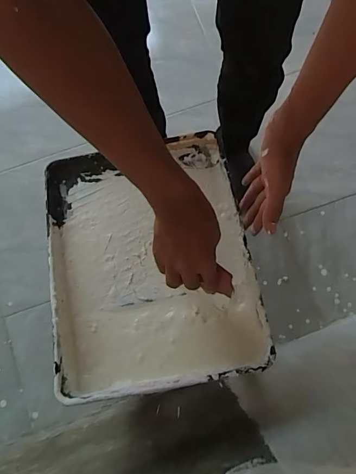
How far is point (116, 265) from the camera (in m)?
0.474
